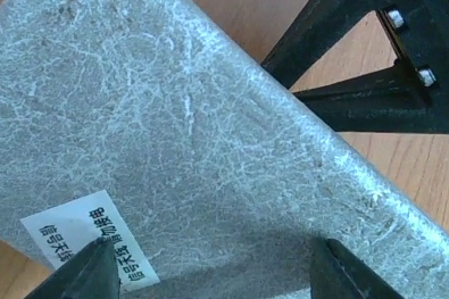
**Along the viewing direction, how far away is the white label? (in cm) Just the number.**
10

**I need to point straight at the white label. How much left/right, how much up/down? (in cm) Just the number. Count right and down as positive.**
[-3, -1]

